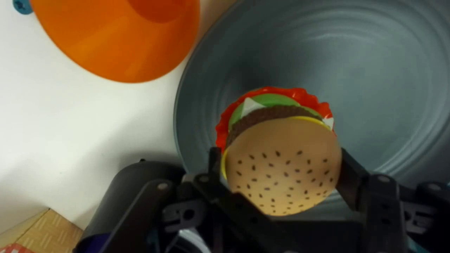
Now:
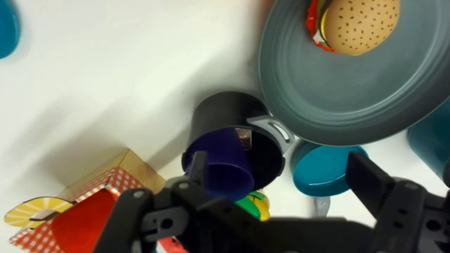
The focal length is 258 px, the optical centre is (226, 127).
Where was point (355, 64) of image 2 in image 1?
hidden
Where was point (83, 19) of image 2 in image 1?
out of view
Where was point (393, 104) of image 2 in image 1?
hidden
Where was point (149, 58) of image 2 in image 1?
[53, 117]
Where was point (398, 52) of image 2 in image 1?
[369, 126]
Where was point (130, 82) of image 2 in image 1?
[34, 141]
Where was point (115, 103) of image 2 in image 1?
[22, 162]
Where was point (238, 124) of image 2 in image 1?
hidden
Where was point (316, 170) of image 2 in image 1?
hidden
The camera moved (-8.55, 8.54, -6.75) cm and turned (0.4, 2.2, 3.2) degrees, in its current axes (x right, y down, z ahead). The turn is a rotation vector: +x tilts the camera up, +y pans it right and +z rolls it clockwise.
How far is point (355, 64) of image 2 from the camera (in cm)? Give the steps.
Same point in image 1: hidden, so can't triangulate
Estimated depth ≈ 32.5 cm
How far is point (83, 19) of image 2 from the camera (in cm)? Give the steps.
Same point in image 1: out of view, so can't triangulate
Estimated depth ≈ 28.4 cm
